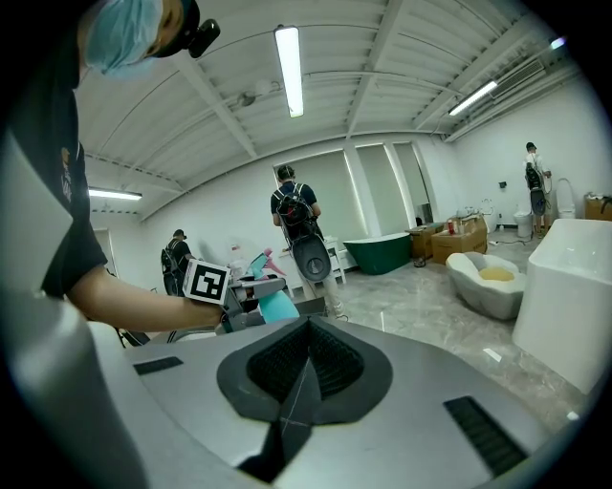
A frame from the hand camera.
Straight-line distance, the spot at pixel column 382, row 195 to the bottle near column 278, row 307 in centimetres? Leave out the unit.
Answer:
322
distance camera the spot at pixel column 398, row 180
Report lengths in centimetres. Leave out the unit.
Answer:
275
